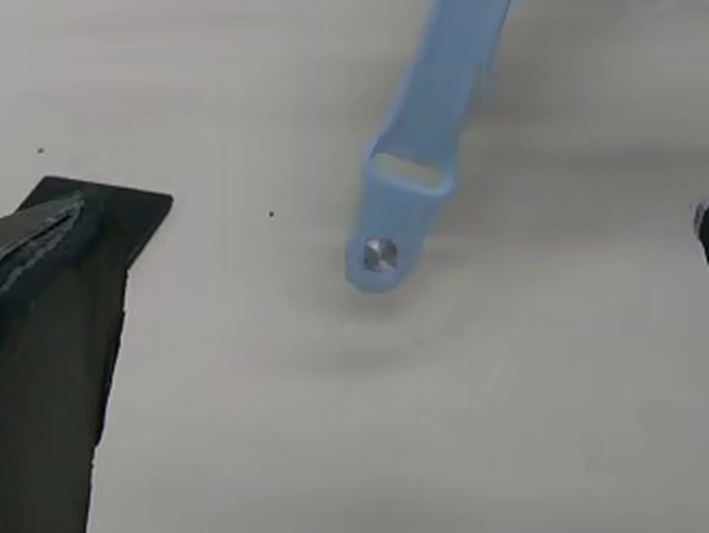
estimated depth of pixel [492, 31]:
20.6 centimeters
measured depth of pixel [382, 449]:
21.8 centimeters
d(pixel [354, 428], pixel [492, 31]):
10.8 centimeters
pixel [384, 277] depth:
24.0 centimeters
